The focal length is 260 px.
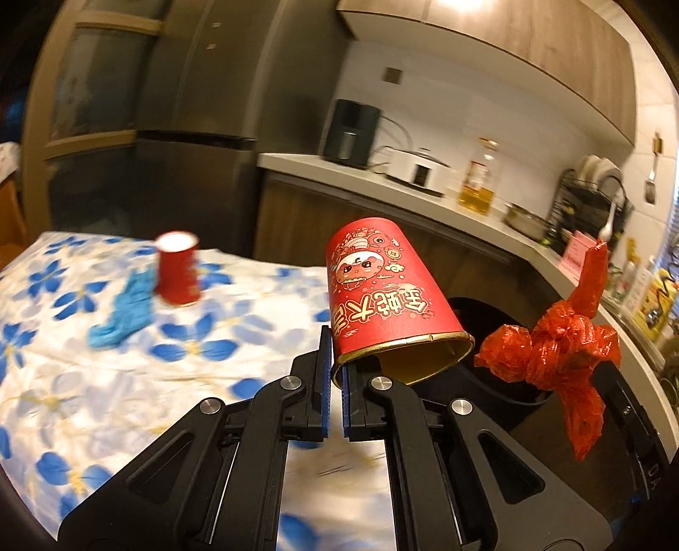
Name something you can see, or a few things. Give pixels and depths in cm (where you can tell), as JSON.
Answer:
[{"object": "tablecloth", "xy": [64, 382]}, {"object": "blue glove", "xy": [123, 314], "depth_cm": 22.0}]

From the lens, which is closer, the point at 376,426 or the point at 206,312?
the point at 376,426

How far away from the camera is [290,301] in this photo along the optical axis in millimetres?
411

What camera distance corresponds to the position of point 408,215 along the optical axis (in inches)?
30.63

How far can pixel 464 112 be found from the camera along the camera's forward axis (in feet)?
3.321

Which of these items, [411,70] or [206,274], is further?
[411,70]

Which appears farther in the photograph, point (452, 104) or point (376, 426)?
point (452, 104)

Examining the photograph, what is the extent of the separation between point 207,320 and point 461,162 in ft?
4.262

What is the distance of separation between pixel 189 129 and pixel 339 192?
0.608m

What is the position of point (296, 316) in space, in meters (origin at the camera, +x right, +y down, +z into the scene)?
(-0.060, 0.070, 0.378)

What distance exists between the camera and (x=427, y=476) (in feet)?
0.133

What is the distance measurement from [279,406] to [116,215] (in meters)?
1.480

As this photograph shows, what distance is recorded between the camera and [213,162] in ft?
2.462

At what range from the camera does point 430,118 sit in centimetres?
107.9

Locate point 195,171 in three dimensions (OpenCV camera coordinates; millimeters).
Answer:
(-505, -353, 783)

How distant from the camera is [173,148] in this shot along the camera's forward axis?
0.772 m

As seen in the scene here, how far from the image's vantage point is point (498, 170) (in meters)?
0.909

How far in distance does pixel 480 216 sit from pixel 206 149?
101.6 centimetres
